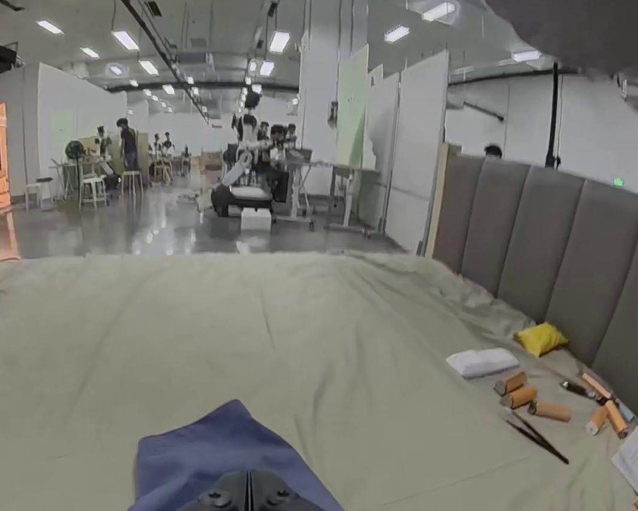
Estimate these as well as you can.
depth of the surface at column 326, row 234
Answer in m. around 3.566 m
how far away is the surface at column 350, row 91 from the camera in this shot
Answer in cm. around 390.2 cm
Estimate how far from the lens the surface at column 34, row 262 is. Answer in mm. around 716 mm
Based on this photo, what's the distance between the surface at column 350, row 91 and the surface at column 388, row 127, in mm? around 862 mm
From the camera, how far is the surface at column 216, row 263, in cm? around 81.4 cm
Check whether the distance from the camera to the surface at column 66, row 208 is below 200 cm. no
